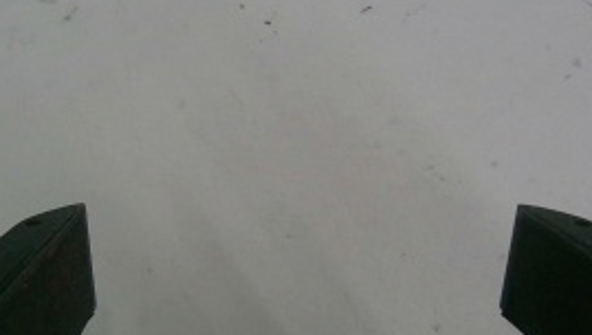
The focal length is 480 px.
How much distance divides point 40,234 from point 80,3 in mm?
155

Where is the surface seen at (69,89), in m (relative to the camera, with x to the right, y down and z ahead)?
(-0.090, -0.031, 0.185)

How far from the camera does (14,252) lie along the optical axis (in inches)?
2.76

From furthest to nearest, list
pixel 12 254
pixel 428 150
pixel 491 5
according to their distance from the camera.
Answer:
1. pixel 491 5
2. pixel 428 150
3. pixel 12 254

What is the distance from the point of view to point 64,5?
19.8 centimetres

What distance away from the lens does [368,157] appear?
0.604 feet

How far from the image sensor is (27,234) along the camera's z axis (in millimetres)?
76

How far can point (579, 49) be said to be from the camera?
20.7 centimetres

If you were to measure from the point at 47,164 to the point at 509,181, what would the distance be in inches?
6.84

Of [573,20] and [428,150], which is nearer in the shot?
[428,150]

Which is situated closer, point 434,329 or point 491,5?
point 434,329

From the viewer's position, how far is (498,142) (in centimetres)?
19.1

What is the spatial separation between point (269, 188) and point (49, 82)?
9.8cm

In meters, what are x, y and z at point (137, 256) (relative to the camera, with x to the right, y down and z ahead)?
(-0.057, 0.032, 0.164)

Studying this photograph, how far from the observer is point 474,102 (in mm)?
196

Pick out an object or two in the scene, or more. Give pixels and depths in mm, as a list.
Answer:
- white table (282, 100): 190 mm

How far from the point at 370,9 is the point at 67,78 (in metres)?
0.13

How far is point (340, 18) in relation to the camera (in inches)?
8.05
